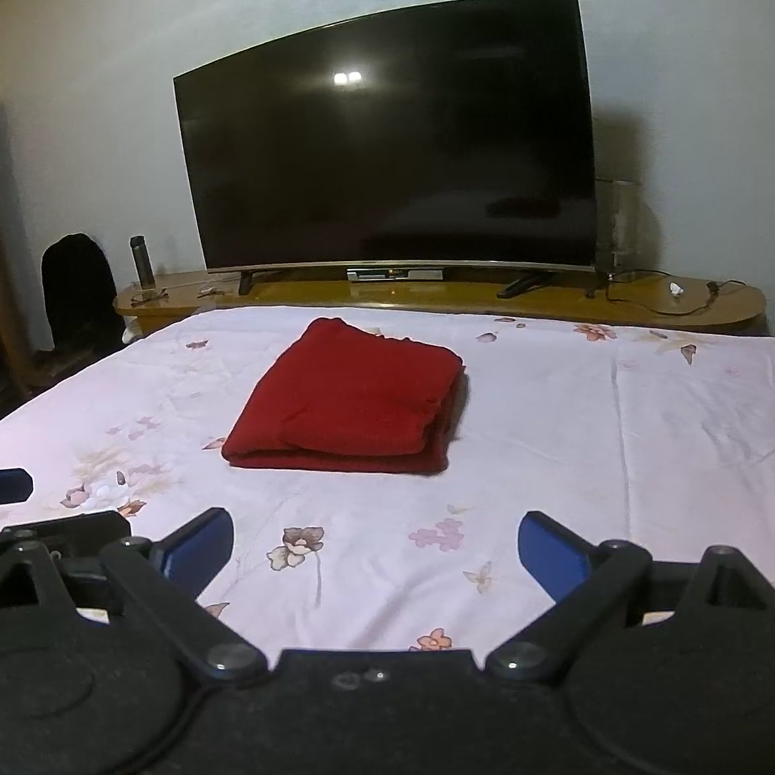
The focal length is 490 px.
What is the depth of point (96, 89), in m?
1.56
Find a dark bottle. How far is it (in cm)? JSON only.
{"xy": [142, 260], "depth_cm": 171.8}
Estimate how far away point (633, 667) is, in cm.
5.0
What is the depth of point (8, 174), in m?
2.04
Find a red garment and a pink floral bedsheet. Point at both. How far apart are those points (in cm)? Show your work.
Red garment: pixel (352, 407), depth ≈ 48.7 cm
Pink floral bedsheet: pixel (686, 414), depth ≈ 46.1 cm
Gap in the image plane ≈ 36.5 cm
Depth gap = 48.7 - 46.1 = 2.6 cm
Total distance = sqrt(gap in the image plane^2 + depth gap^2) = sqrt(36.5^2 + 2.6^2) = 36.6 cm
